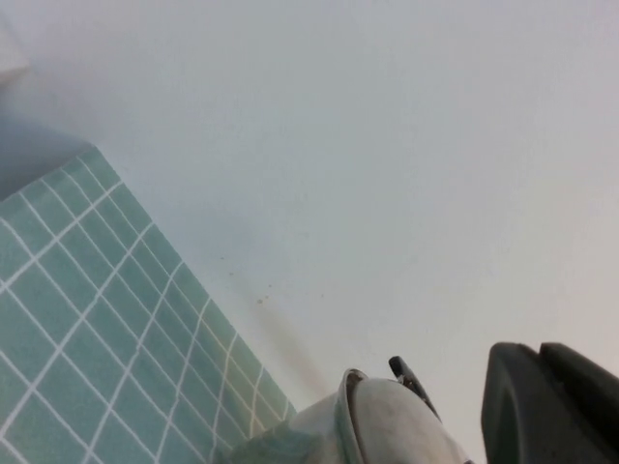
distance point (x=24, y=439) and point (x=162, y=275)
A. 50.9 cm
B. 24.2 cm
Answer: B
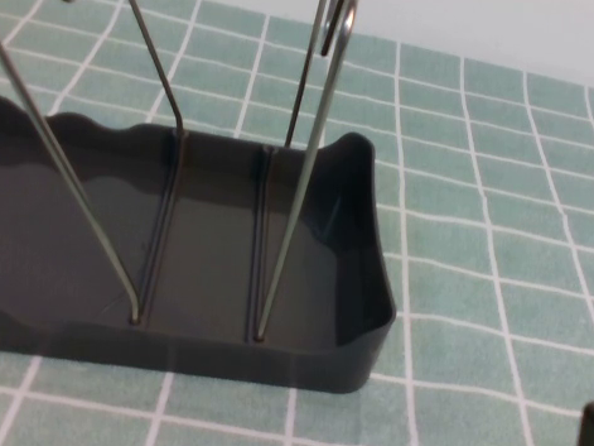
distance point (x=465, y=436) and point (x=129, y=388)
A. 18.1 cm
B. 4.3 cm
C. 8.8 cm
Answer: A
